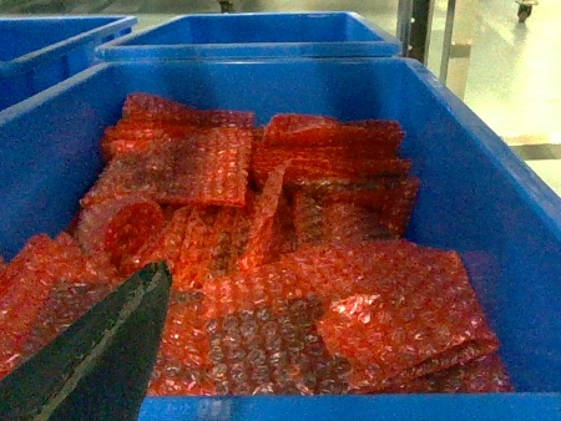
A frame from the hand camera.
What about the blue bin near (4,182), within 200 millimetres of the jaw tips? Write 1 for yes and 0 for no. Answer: 0
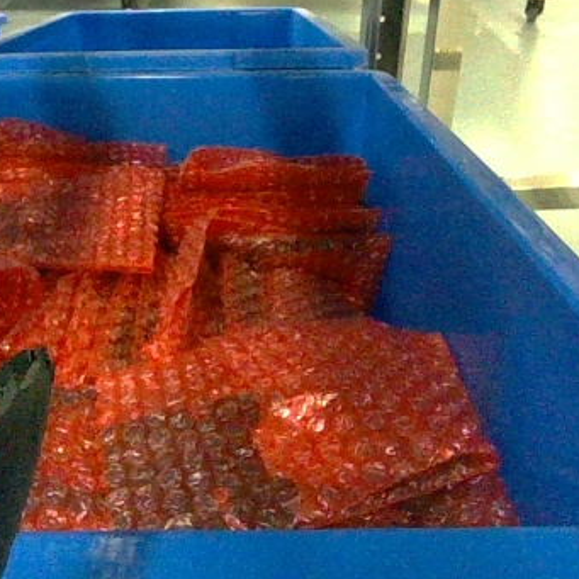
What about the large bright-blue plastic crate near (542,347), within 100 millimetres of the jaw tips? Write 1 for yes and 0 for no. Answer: 0
